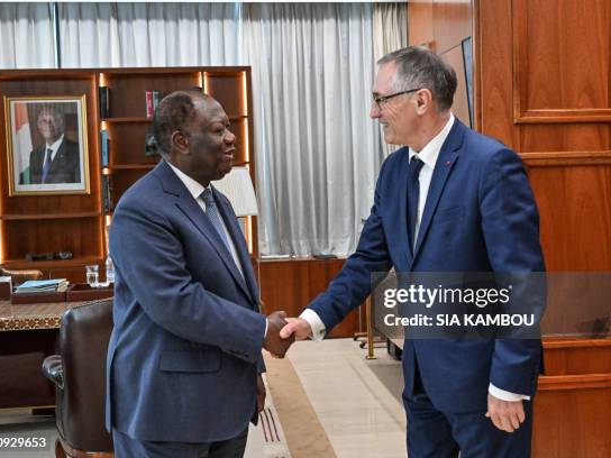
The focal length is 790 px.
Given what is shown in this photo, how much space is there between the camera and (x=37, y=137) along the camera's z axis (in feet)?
23.2

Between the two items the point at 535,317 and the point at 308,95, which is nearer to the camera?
the point at 535,317

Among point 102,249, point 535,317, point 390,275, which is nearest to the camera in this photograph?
point 535,317

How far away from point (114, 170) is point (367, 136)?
8.08 feet

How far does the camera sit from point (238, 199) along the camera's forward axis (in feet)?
16.3

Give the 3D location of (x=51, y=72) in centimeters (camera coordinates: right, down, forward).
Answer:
(-226, -139, 703)

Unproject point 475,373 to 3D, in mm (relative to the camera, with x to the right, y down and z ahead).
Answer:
(431, 366, 1998)

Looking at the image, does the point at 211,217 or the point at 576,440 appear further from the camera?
the point at 576,440

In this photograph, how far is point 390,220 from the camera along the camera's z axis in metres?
2.20

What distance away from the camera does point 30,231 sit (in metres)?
7.27

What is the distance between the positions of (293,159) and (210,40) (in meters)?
1.39

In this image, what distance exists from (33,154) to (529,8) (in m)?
5.44

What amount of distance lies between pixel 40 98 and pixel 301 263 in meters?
2.77

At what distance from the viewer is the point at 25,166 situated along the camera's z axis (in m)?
7.10

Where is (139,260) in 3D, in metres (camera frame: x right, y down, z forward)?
(-0.39, 0.08, 1.86)

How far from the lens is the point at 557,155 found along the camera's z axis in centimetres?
274

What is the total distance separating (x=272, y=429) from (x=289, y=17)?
450 centimetres

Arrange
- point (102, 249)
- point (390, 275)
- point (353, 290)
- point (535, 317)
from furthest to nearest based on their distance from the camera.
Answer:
point (102, 249) > point (390, 275) > point (353, 290) > point (535, 317)

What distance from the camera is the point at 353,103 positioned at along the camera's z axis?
25.3ft

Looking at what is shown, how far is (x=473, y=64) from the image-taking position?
2.77m

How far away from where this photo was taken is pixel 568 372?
282 cm

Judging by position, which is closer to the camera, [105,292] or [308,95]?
[105,292]

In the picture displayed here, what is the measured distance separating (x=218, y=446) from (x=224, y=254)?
51cm
